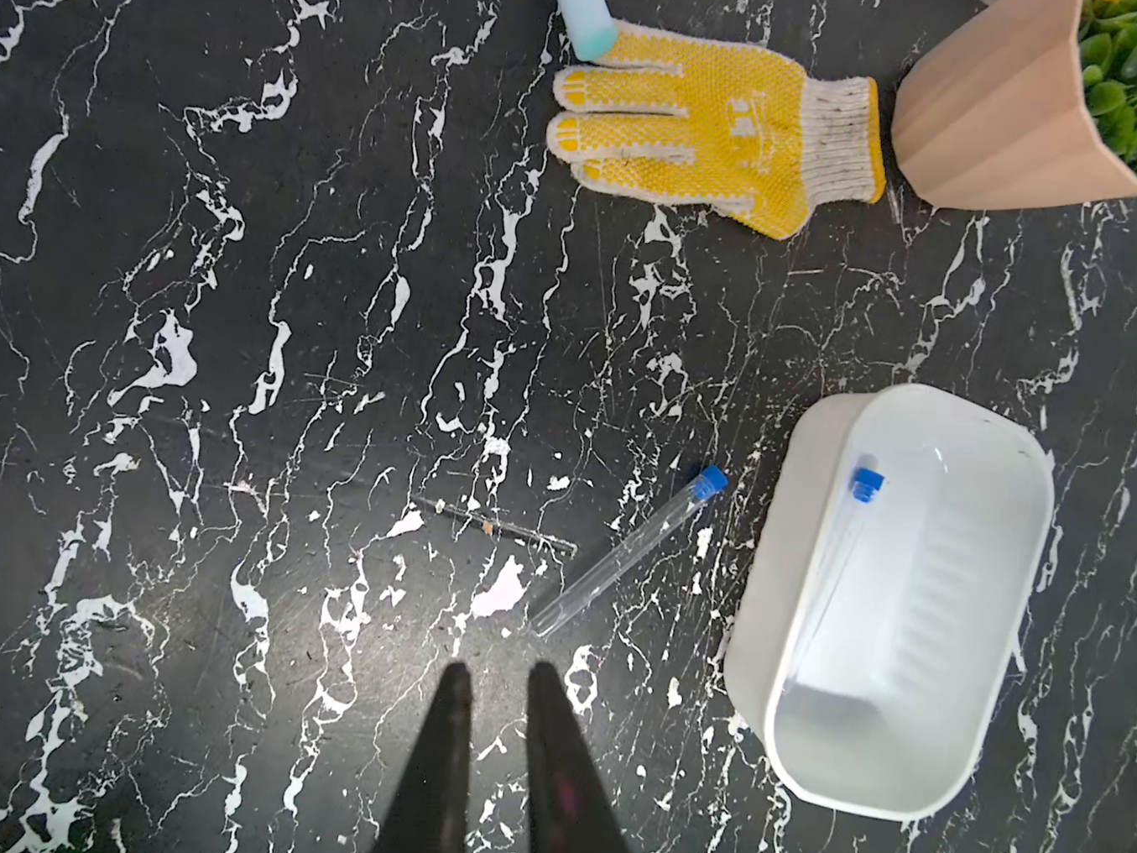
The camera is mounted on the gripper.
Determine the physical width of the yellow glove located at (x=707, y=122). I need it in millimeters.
It measures about 103 mm.

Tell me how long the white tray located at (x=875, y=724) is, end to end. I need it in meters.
My estimate is 0.248 m.

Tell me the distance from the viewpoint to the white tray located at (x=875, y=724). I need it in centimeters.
That's 40.3 cm.

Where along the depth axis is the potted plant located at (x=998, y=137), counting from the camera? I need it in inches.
Somewhere near 12.6 in.

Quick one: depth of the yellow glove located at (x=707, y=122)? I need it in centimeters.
Roughly 35.5 cm from the viewpoint.

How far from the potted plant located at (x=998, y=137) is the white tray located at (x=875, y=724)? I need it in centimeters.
Estimated: 37.2 cm.

